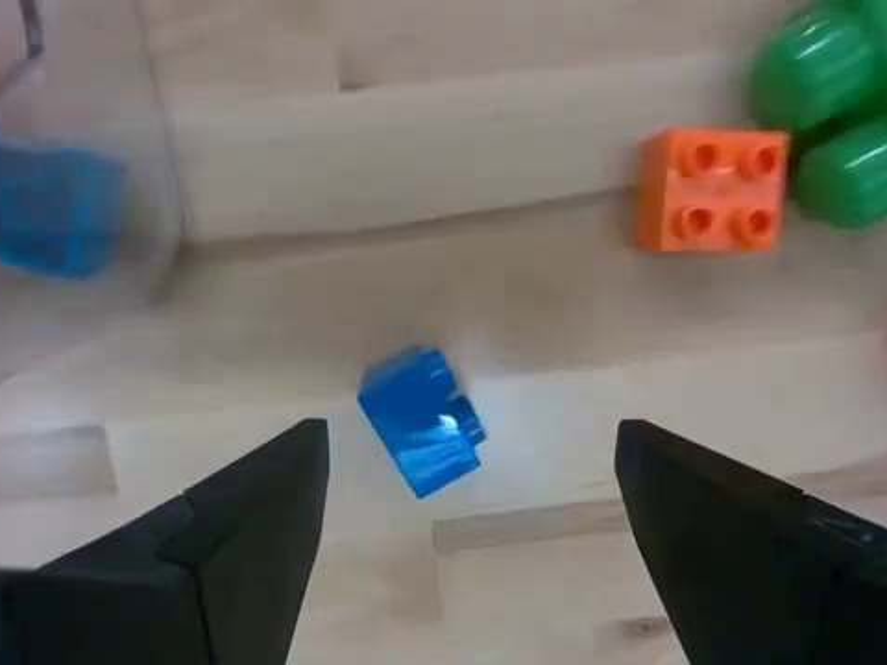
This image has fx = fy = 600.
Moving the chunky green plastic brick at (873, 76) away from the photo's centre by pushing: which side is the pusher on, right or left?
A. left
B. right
A

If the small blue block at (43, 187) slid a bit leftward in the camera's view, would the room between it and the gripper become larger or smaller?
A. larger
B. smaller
A

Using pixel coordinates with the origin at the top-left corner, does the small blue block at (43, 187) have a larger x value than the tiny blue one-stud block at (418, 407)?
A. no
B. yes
A

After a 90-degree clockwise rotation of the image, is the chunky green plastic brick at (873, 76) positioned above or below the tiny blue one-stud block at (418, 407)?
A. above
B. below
B

